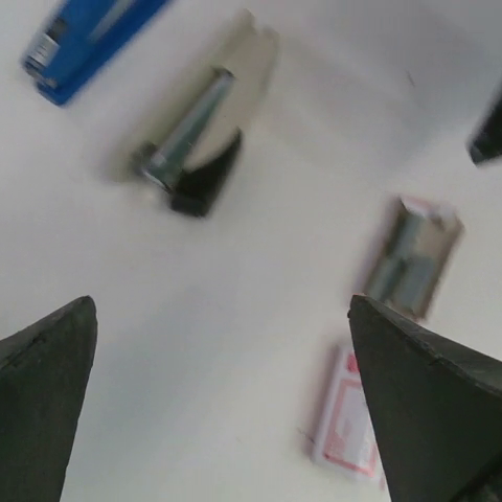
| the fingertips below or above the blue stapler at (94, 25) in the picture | Below. |
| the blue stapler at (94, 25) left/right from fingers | Left 9.4 cm. |
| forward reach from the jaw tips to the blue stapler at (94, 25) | 25.2 cm. |
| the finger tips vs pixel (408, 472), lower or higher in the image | Higher. |
